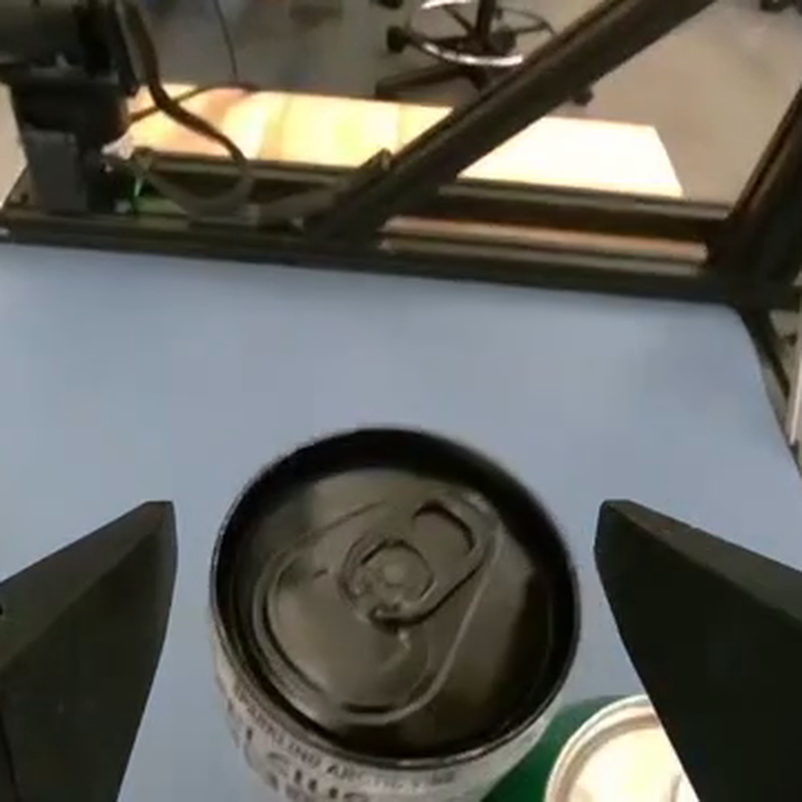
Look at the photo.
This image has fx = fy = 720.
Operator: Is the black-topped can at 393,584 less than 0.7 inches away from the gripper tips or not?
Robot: Yes
